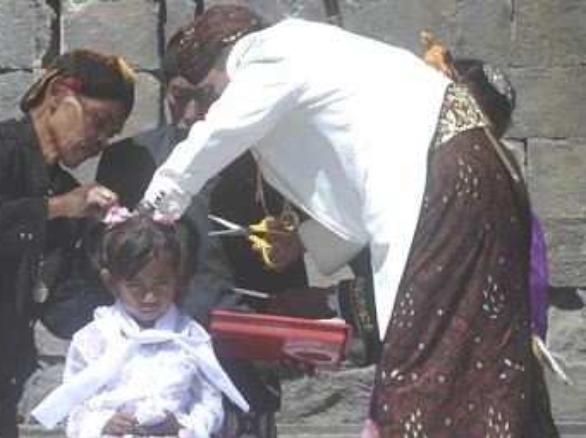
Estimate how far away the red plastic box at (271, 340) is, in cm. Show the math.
Edges: (209, 332), (347, 344)
Actual size ≈ 34.8 cm
Size in pixels = √((347 - 209)² + (344 - 332)²) = 139 px
Focal length ≈ 3500 px
Depth = focal length · actual size / size in pixels = 3500 · 34.8 / 139 = 876.3 cm
